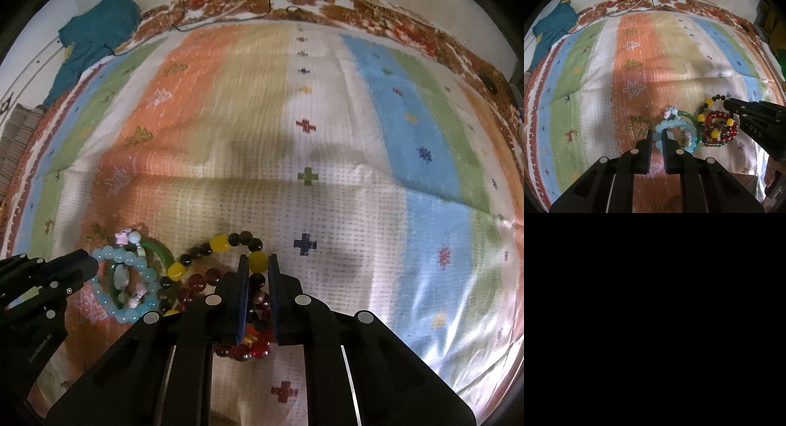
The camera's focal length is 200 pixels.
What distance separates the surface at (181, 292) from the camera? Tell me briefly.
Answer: Roughly 0.129 metres from the viewpoint.
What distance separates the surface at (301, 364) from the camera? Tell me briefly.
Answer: Roughly 0.111 metres from the viewpoint.
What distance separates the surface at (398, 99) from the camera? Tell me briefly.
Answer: Roughly 0.192 metres from the viewpoint.
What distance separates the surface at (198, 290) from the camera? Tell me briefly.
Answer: Roughly 0.132 metres from the viewpoint.
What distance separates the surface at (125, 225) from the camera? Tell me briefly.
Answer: Roughly 0.154 metres from the viewpoint.
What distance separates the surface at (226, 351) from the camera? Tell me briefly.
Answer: Roughly 0.112 metres from the viewpoint.
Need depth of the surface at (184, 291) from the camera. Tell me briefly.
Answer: The depth is 0.129 metres.
